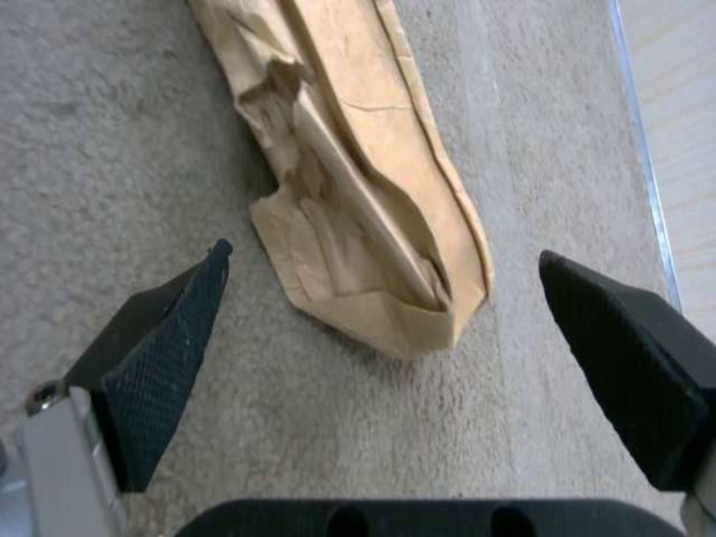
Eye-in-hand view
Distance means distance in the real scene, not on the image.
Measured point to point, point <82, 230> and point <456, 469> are 0.19 meters apart.
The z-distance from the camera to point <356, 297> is 0.14 meters.
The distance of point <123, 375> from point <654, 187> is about 0.69 meters.
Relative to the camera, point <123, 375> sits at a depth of 0.07 meters.
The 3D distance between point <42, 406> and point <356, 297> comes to 0.10 meters.
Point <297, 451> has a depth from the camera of 0.14 meters.
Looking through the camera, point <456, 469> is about 0.20 meters away.
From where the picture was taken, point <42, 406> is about 0.06 meters away.
